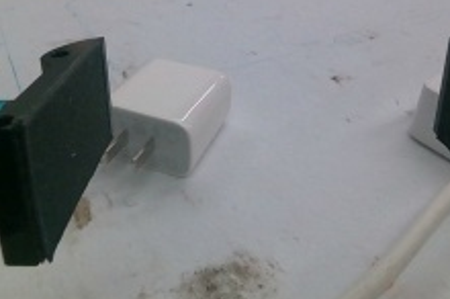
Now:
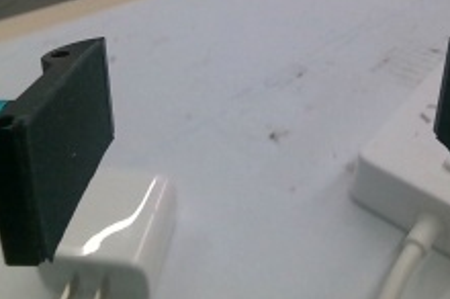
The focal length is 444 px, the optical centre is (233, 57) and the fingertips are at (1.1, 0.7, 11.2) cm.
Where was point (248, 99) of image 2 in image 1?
[315, 48]
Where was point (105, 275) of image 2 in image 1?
[151, 135]
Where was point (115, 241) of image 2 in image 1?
[168, 102]
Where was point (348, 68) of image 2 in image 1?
[424, 40]
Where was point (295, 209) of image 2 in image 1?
[348, 136]
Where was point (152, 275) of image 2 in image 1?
[196, 145]
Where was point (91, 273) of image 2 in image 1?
[139, 132]
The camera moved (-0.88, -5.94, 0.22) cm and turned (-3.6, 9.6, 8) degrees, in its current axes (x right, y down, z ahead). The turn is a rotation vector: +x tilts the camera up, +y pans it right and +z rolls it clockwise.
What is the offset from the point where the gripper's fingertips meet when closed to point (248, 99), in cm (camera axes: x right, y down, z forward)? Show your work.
Same point in image 1: (315, 48)
Lens distortion: small
With the camera's turn undone = (315, 48) rotated by (3.6, -9.6, -8) degrees = (236, 14)
Disparity in y = 14 - 99 = -85 px
Pixels from centre = 14 - 57 = -43 px
Depth = (focal length * move down - pixels from centre * move ahead) / disparity = (444 * (-5.94) - (-43) * 0.22) / (-85) = (-2637.36 - (-9.46)) / (-85) = -2627.9 / (-85) = 30.9 cm
Right of the camera = (x - centre x) * depth / focal length = (248 - 233) * 30.9 / 444 = 1.0 cm
Down from the camera = (y - centre y) * depth / focal length = (99 - 57) * 30.9 / 444 = 2.9 cm
Offset = (right, down, depth) - fingertips = (1.0, 2.9, 30.9) - (1.1, 0.7, 11.2) = (-0.1, 2.2, 19.7) cm
Between the fingers? no
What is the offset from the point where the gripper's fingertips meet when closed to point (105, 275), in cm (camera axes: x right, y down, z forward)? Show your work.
Same point in image 1: (151, 135)
Lens distortion: small
With the camera's turn undone = (151, 135) rotated by (3.6, -9.6, -8) degrees = (83, 126)
Disparity in y = 126 - 275 = -149 px
Pixels from centre = 126 - 57 = 69 px
Depth = (focal length * move down - pixels from centre * move ahead) / disparity = (444 * (-5.94) - 69 * 0.22) / (-149) = (-2637.36 - 15.18) / (-149) = -2652.54 / (-149) = 17.8 cm
Right of the camera = (x - centre x) * depth / focal length = (105 - 233) * 17.8 / 444 = -5.1 cm
Down from the camera = (y - centre y) * depth / focal length = (275 - 57) * 17.8 / 444 = 8.7 cm
Offset = (right, down, depth) - fingertips = (-5.1, 8.7, 17.8) - (1.1, 0.7, 11.2) = (-6.2, 8.0, 6.6) cm
Between the fingers? no
